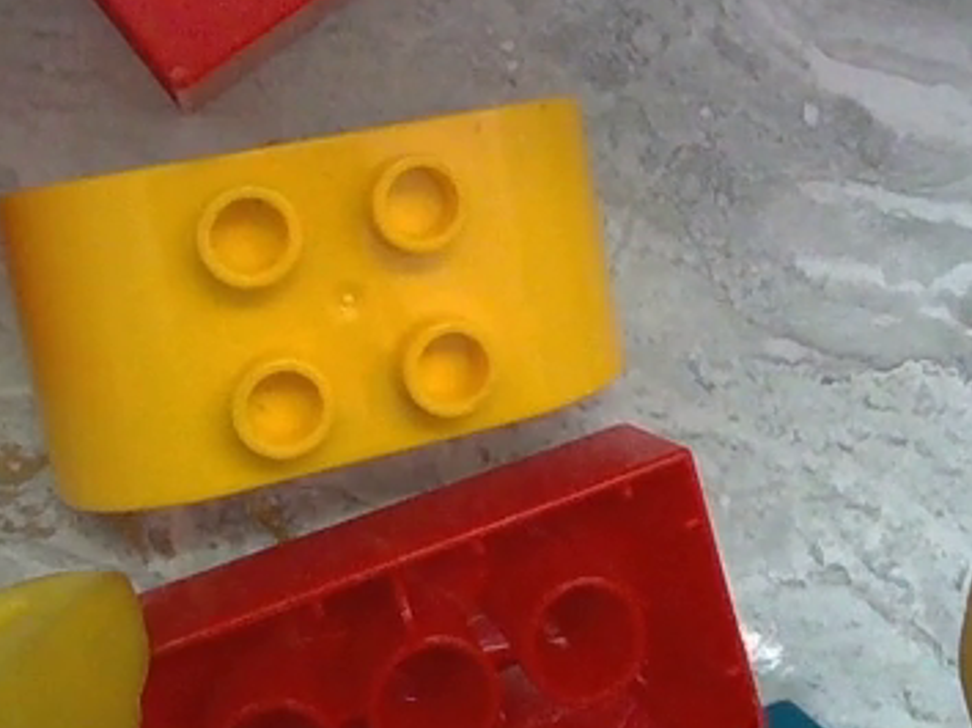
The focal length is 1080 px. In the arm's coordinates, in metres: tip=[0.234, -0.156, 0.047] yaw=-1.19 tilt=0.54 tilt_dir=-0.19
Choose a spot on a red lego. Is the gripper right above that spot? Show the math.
Red lego: at (437, 674)
Where the gripper would land: (495, 570)
Offset right in the image: about -0.006 m
Offset up in the image: about -0.010 m
Image right, in the arm's axes = (cos(yaw), sin(yaw)) = (cos(-1.19), sin(-1.19)) = (0.372, -0.928)
Image up, in the arm's axes = (-sin(yaw), cos(yaw)) = (0.928, 0.372)
Move = offset right * image right + offset up * image up = -0.006 * (0.372, -0.928) + (-0.010) * (0.928, 0.372) = (-0.012, 0.002) m
New position = tip + move = (0.234, -0.156) + (-0.012, 0.002) = (0.222, -0.154) m
Length of the move = sqrt((-0.012)^2 + 0.002^2) = 0.012 m
Lined up (within 0.02 m)? 0.012 < 0.02, so yes
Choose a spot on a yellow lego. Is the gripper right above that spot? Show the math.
Yellow lego: at (311, 306)
Where the gripper would land: (495, 570)
Offset right in the image: about -0.018 m
Offset up in the image: about 0.027 m
Image right, in the arm's axes = (cos(yaw), sin(yaw)) = (cos(-1.19), sin(-1.19)) = (0.372, -0.928)
Image up, in the arm's axes = (-sin(yaw), cos(yaw)) = (0.928, 0.372)
Move = offset right * image right + offset up * image up = -0.018 * (0.372, -0.928) + 0.027 * (0.928, 0.372) = (0.018, 0.027) m
New position = tip + move = (0.234, -0.156) + (0.018, 0.027) = (0.252, -0.129) m
Length of the move = sqrt(0.018^2 + 0.027^2) = 0.032 m
Lined up (within 0.02 m)? 0.032 >= 0.02, so no
